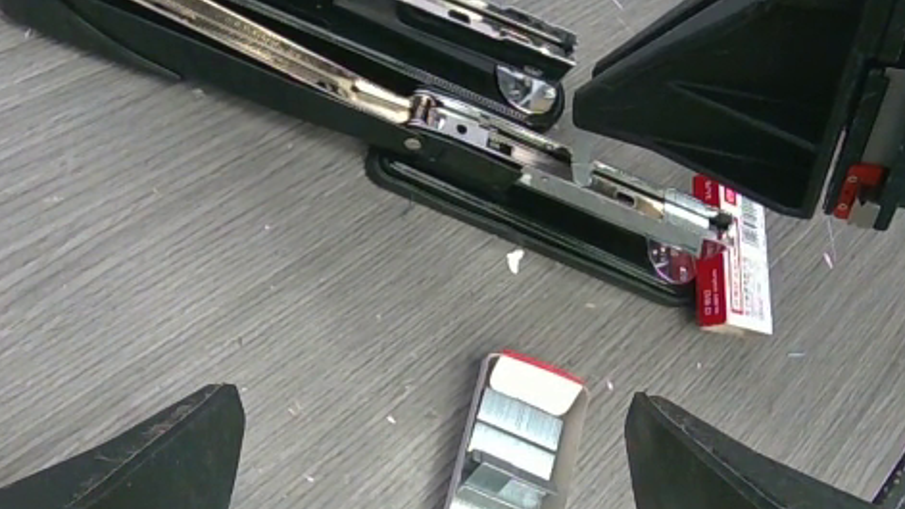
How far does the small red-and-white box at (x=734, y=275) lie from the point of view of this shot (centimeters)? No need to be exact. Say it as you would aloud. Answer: Thirty-one centimetres.
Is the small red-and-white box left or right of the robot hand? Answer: Right.
